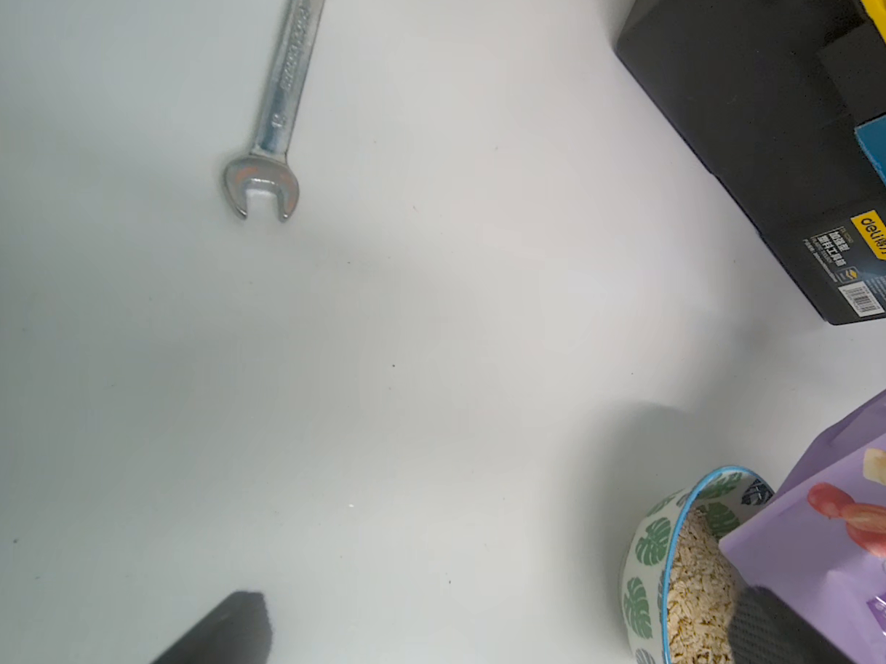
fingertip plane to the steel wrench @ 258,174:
13.2 centimetres
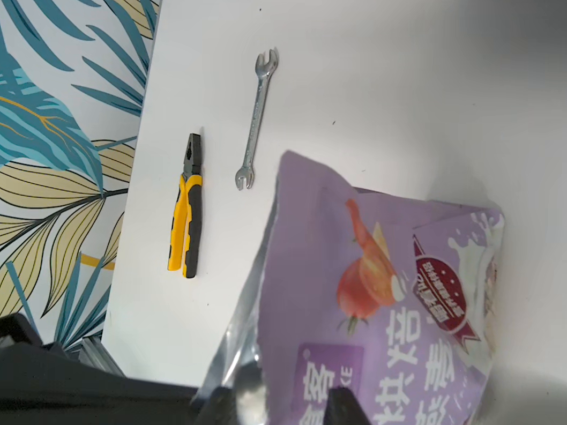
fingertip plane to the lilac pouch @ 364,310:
3.2 centimetres
